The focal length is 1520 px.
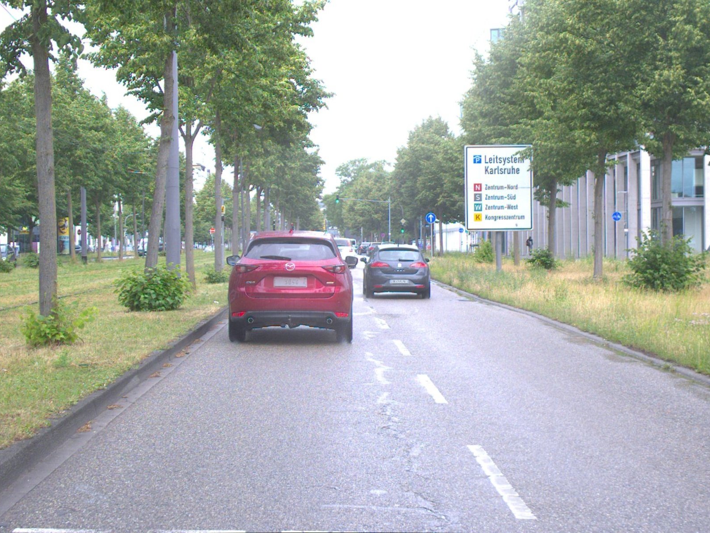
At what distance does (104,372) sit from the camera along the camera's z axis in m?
14.8

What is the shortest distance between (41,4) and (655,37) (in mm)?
24238

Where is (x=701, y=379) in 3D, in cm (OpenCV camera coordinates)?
(408, 133, 1798)

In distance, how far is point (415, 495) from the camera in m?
9.20

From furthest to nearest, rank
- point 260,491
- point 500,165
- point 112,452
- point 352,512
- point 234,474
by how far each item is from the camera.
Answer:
point 500,165
point 112,452
point 234,474
point 260,491
point 352,512

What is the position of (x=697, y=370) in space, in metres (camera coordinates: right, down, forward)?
(3.99, 1.20, 17.79)

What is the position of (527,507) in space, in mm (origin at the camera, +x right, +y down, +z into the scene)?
(1003, 1389, 8871)

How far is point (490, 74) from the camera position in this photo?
193ft

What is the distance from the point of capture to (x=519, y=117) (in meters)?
58.0

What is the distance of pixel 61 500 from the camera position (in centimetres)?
875

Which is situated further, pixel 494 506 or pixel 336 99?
pixel 336 99

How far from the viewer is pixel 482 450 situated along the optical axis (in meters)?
11.2

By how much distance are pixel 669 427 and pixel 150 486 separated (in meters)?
5.14

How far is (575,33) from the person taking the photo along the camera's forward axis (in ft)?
125

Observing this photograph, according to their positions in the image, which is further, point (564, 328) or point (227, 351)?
point (564, 328)

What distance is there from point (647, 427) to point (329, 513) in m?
4.99

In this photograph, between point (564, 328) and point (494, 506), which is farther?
point (564, 328)

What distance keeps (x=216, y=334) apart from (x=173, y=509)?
50.3 feet

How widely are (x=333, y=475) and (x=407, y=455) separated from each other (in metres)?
1.05

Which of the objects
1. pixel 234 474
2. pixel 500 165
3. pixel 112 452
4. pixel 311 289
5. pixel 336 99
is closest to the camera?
pixel 234 474

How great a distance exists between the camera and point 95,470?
9923 millimetres

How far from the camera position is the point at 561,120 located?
47103 millimetres

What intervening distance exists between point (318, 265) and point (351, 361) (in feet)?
8.60
